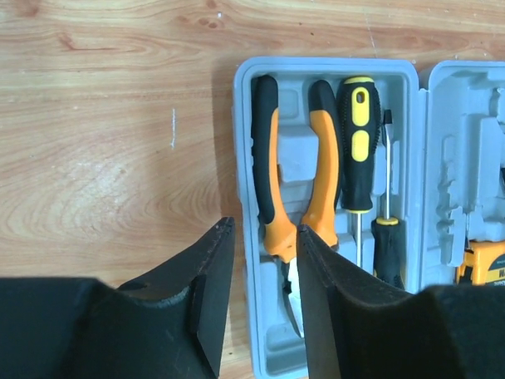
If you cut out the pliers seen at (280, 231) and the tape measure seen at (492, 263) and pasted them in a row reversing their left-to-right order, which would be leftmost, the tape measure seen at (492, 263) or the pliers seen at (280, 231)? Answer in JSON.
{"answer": "the tape measure"}
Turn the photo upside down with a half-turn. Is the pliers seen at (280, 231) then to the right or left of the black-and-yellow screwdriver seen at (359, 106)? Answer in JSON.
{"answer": "right"}
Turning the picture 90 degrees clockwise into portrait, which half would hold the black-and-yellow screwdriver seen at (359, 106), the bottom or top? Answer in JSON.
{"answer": "bottom"}
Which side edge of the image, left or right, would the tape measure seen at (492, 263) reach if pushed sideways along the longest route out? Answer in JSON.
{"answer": "left"}
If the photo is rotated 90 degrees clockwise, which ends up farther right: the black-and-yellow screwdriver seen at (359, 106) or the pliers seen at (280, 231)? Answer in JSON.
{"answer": "the black-and-yellow screwdriver"}
